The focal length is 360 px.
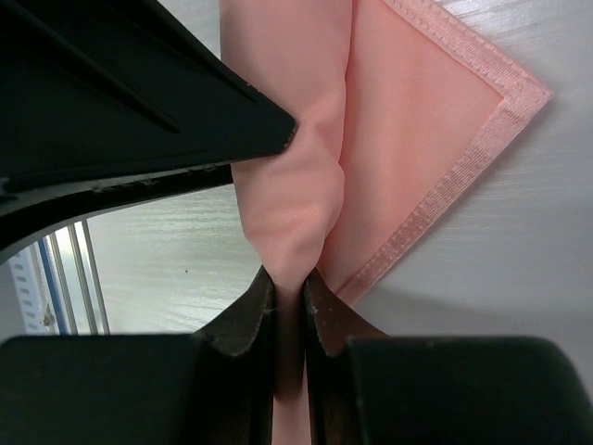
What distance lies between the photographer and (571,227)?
0.339 ft

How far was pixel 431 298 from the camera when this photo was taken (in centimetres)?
12.9

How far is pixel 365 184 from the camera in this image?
5.17 inches

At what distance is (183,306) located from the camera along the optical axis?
20.5 cm

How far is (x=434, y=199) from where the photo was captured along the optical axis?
12.2 centimetres

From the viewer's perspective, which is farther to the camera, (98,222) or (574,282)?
(98,222)

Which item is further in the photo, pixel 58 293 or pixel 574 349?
pixel 58 293

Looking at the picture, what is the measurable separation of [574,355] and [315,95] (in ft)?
0.372

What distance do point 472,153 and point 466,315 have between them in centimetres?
5.5

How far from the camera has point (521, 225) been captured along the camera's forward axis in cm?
11.0

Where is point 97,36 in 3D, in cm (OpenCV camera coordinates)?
(-4.9, -4.7, 9.0)

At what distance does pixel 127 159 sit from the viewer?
90 mm

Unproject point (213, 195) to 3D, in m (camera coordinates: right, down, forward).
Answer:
(-0.039, -0.014, 0.175)

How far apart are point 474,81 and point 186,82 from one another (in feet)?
0.279

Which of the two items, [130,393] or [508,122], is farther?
[508,122]

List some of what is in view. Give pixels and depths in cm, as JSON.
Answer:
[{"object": "napkin", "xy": [409, 140], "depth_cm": 12.2}]

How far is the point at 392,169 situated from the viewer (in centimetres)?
12.6

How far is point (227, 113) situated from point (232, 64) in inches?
1.08
